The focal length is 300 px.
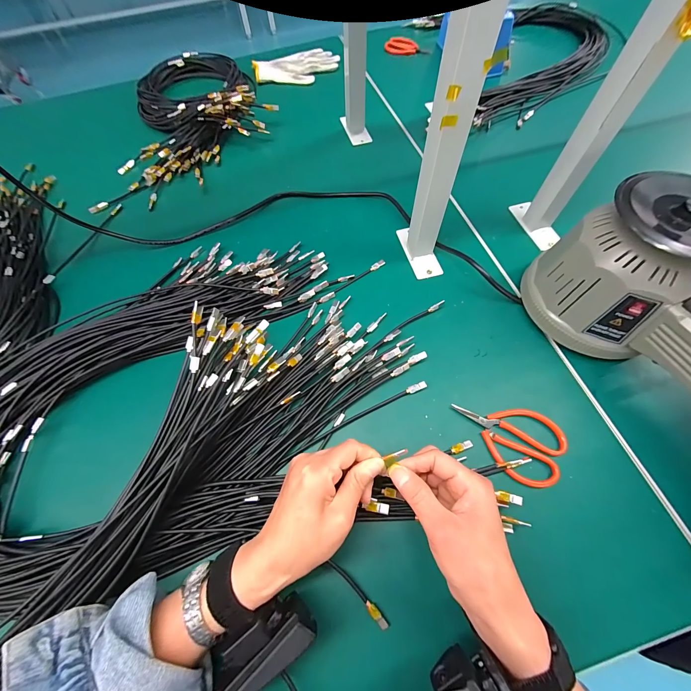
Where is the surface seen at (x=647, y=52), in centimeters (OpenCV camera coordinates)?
(27.5, -26.6, 27.3)

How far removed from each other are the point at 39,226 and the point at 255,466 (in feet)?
1.95

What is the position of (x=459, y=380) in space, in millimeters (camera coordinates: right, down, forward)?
(135, 41, 357)

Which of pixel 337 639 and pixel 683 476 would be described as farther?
pixel 683 476

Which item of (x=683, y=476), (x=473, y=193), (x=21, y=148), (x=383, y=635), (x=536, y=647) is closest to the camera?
(x=536, y=647)

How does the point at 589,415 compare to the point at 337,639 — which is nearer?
the point at 337,639

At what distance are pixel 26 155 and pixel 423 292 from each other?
129.4 cm

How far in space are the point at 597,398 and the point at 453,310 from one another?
18.7 cm

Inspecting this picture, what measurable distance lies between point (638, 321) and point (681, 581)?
237 mm

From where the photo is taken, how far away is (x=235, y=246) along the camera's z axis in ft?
1.55

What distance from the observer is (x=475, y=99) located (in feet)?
0.87

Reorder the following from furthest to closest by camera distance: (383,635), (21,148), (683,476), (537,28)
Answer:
(21,148) > (537,28) > (683,476) > (383,635)

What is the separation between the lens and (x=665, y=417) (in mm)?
327

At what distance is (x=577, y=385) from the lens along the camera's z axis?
0.35 meters

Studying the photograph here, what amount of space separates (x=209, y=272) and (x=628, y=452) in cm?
56.1

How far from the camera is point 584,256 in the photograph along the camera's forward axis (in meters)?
0.31

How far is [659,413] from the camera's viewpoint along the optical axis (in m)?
0.33

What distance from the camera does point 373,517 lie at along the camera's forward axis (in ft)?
0.92

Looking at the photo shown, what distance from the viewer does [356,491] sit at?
0.777 ft

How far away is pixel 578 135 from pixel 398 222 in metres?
0.23

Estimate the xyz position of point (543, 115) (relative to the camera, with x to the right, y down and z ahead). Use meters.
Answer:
(0.391, -0.456, 0.595)

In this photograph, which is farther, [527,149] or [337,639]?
[527,149]

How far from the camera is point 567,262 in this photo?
0.33m
